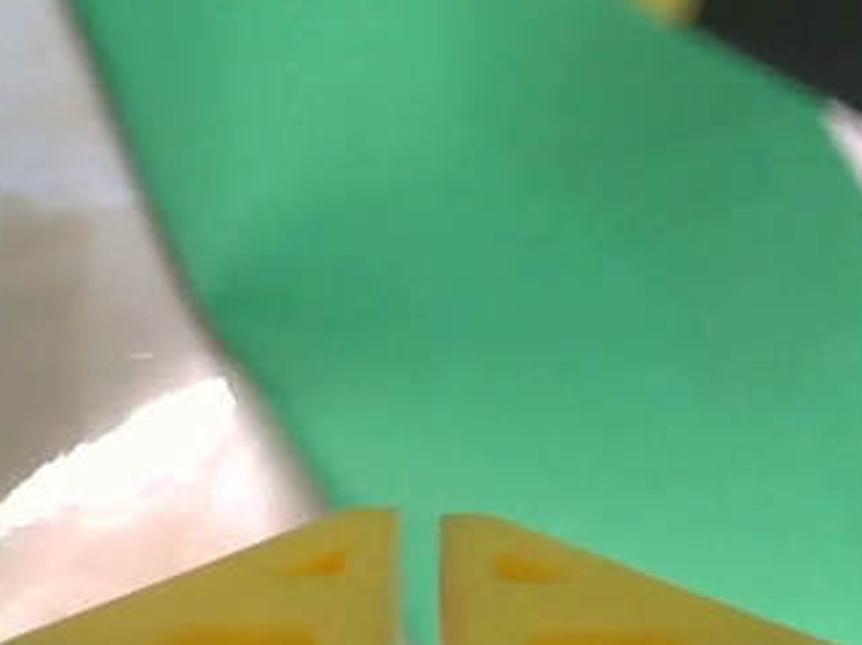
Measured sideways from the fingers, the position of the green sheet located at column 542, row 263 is 1.7 cm right.
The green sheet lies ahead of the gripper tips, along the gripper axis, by 5.7 cm.
